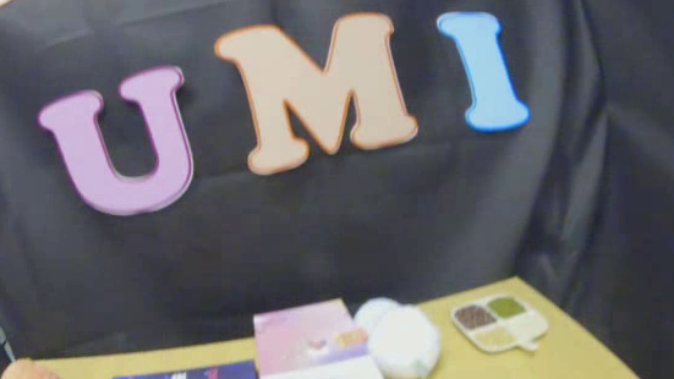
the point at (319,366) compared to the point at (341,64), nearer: the point at (319,366)
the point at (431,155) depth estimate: 32.8 inches
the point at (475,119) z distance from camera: 33.1 inches
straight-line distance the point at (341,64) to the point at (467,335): 24.1 inches
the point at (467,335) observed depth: 25.2 inches
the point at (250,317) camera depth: 32.1 inches
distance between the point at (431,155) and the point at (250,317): 21.9 inches
